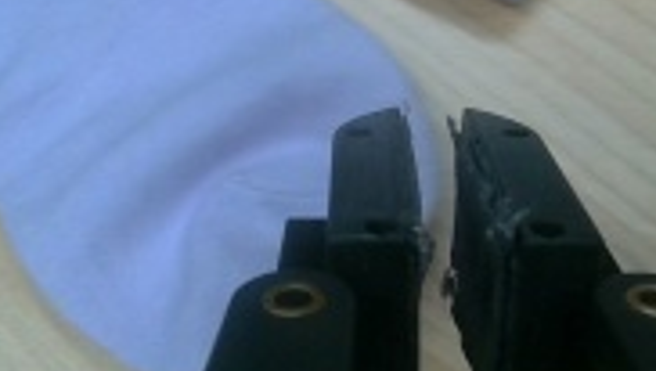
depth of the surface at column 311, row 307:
7.2 centimeters.
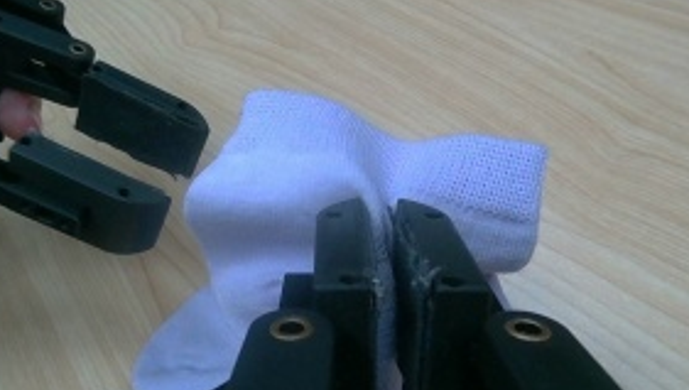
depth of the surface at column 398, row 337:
8.8 centimeters.
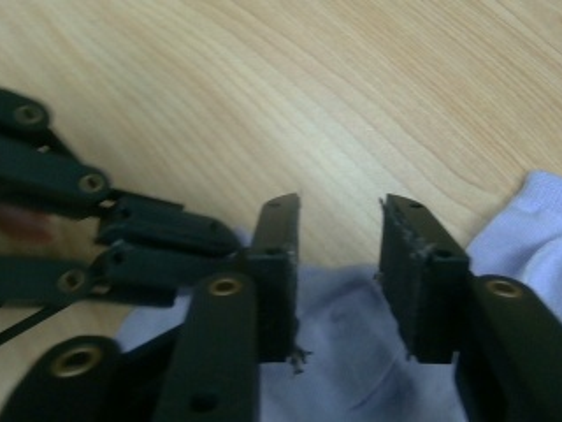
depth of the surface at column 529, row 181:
13.7 centimeters.
